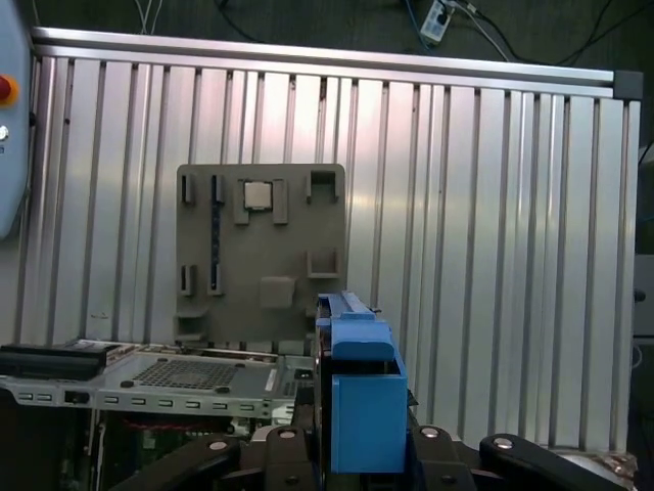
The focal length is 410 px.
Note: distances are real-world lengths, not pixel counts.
What's the length of the vector from the spot at (620, 31) to the spot at (155, 400)?
184.0 cm
Depth estimate for the spot at (566, 426), please.
51.4 cm
Please report the distance between the lens and the spot at (620, 31).
141.7 cm
